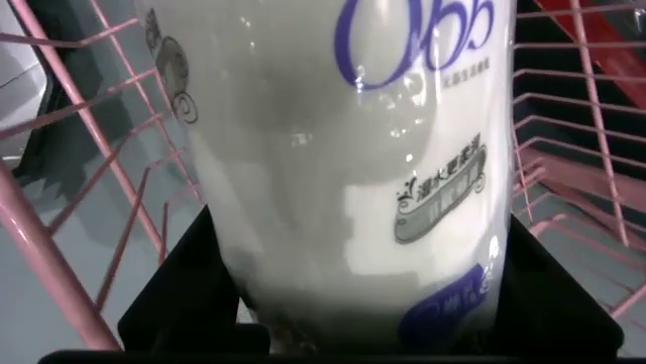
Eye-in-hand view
If you measured straight from the point at (x=22, y=85) to the point at (x=30, y=147) with a ruler, what would you get?
approx. 9.9 centimetres

If you measured straight from the point at (x=63, y=133) to the point at (x=43, y=196) with a ruler, what would you get?
approx. 15.2 centimetres

If you measured straight from the point at (x=23, y=96) to the point at (x=17, y=99) with a ruler, what would you get?
approx. 0.9 centimetres

Where along the depth axis is the point at (x=63, y=133), counting from the camera?
approx. 72.1 centimetres

Need the farther of the point at (x=17, y=99) and the point at (x=43, y=196) from the camera.
the point at (x=43, y=196)

Can you tell how far the point at (x=22, y=85) is from the camera?
approx. 50.9 centimetres

Estimate depth: the point at (x=30, y=147).
approx. 54.1 centimetres

